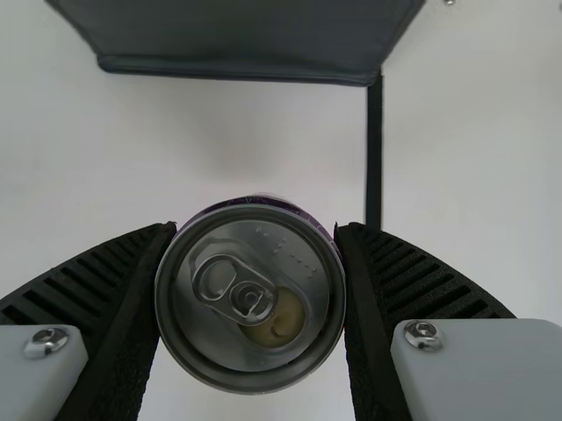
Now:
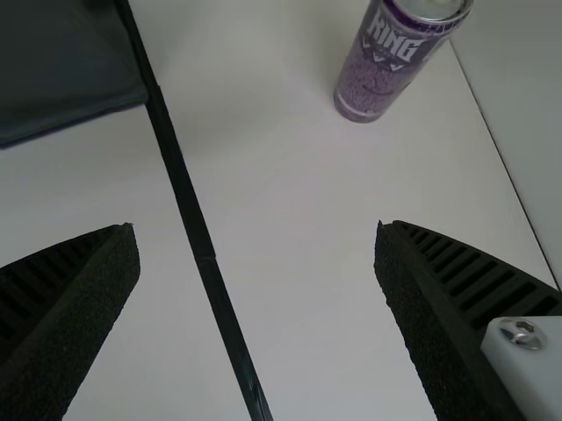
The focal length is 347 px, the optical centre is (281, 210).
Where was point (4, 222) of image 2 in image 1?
[220, 148]
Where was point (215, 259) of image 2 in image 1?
hidden
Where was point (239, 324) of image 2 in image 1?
hidden
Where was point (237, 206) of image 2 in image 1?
[409, 207]
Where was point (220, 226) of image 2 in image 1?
[391, 218]
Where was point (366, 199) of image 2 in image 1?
[512, 240]
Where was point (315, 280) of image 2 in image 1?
hidden
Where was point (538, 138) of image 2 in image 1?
out of view
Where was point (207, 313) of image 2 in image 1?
hidden
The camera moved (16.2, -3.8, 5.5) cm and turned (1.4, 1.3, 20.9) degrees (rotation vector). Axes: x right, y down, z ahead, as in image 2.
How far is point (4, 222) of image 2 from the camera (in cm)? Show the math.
Match in image 1: (220, 148)
Lens distortion: small
Corrected for the turn = (220, 148) rotated by (-1.4, -1.3, -20.9) degrees = (196, 184)
Shift in x = 196 − 4 = 192 px
Pixels from centre = 196 − 281 = -85 px
Depth = (focal length × move right − pixels from centre × move ahead) ÷ shift = (347 × 16.2 − (-85) × 5.5) ÷ 192 = (5621.4 − (-467.5)) ÷ 192 = 6088.9 ÷ 192 = 31.7 cm
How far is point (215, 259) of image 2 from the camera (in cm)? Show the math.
Match in image 1: hidden, so can't triangulate
Depth by eye ≈ 31.5 cm
